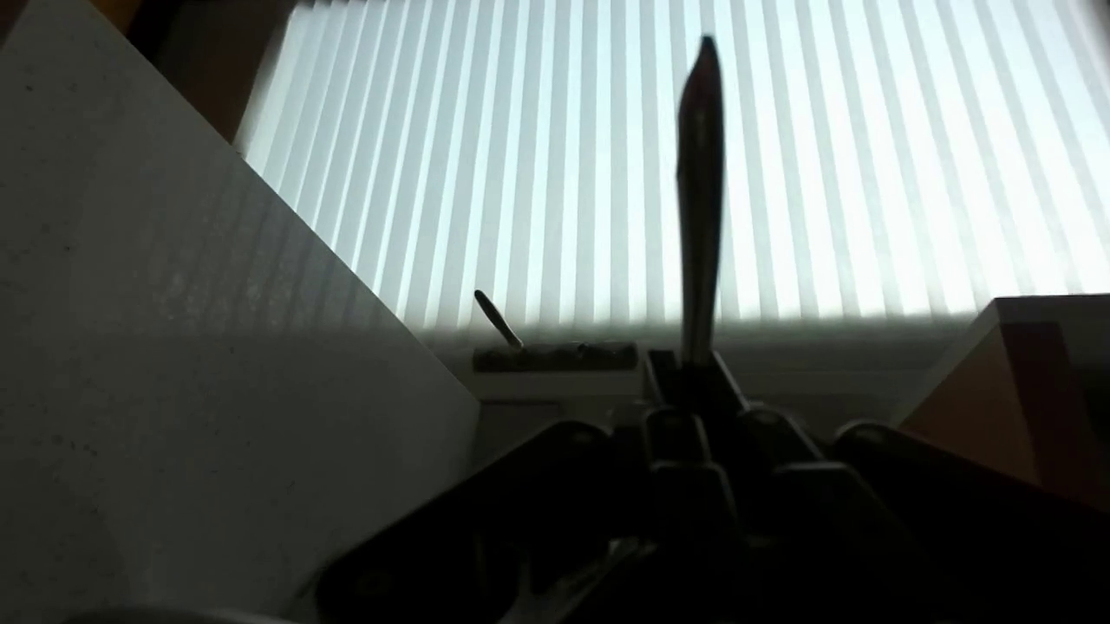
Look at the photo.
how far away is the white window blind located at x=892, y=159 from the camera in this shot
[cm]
approximately 99.6 centimeters
